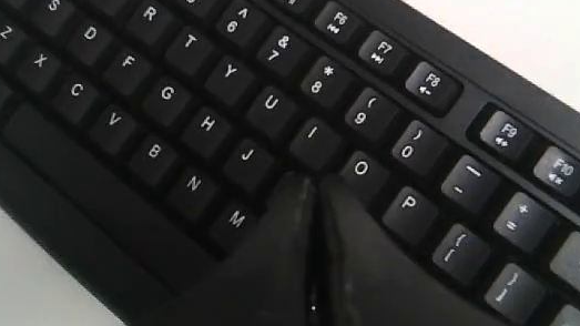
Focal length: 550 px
the keyboard at (x=122, y=47) horizontal offset from tool tip (centimetres; count left as positive):
6.9
the keyboard at (x=122, y=47) forward separation from the gripper tips along the gripper's axis (centimetres):
9.4
